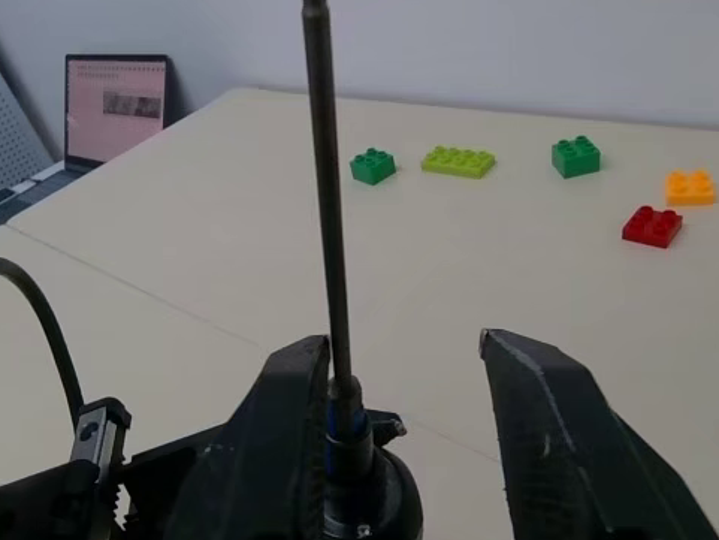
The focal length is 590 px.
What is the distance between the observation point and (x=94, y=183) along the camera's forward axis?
715mm

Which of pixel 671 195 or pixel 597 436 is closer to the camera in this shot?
pixel 597 436

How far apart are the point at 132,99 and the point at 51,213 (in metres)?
0.412

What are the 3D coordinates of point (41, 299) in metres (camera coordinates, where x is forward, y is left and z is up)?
(0.218, 0.121, -0.011)

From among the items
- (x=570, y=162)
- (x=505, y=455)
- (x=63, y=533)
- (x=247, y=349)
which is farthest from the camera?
(x=570, y=162)

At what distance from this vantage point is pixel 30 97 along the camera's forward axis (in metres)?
1.353

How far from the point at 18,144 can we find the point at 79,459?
149.5cm

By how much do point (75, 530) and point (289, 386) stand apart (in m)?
0.093

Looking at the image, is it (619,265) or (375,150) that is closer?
(619,265)

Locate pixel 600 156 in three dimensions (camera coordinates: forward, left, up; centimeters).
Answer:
(51.3, -20.6, 9.7)

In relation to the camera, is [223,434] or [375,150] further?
[375,150]

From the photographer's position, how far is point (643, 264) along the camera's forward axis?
0.415 m

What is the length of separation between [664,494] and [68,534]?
12.8 cm

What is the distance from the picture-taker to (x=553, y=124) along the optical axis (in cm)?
60.7

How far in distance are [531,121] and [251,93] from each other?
416mm

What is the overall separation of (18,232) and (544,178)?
56.4cm

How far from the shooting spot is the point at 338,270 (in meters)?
0.097

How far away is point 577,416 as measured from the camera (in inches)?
2.73

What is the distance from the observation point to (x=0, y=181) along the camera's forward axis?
138.5cm

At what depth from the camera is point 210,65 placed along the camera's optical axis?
91.8 centimetres

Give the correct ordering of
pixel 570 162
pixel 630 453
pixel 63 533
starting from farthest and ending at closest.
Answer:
pixel 570 162
pixel 63 533
pixel 630 453

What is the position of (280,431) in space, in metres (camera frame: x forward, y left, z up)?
(0.068, 0.009, -0.019)

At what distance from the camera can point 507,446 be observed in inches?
3.47
